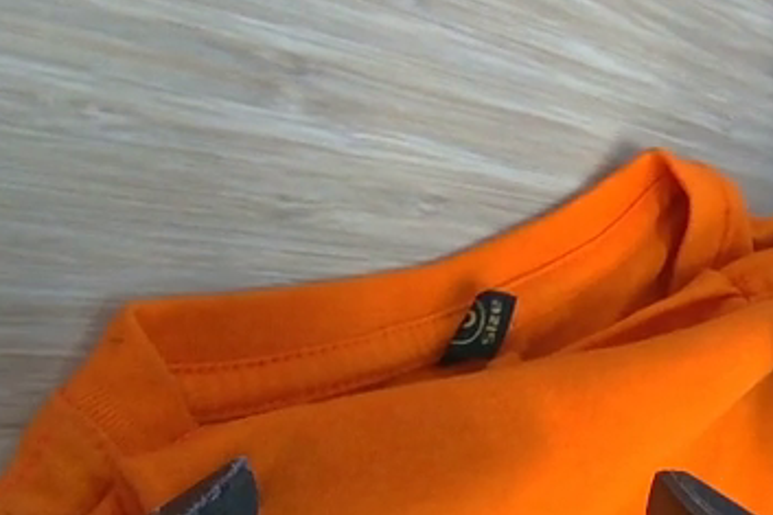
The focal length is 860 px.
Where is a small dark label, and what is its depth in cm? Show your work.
Position in the image: (478, 340)
Opposite edges: (466, 361), (502, 293)
Apparent size = sqrt((502 - 466)**2 + (361 - 293)**2) = 77 px
True size ~ 1.7 cm
Depth = focal length * true size / apparent size = 860 * 1.7 / 77 = 19.0 cm
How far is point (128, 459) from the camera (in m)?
0.14
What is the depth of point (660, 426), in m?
0.20
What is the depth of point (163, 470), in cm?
13.9
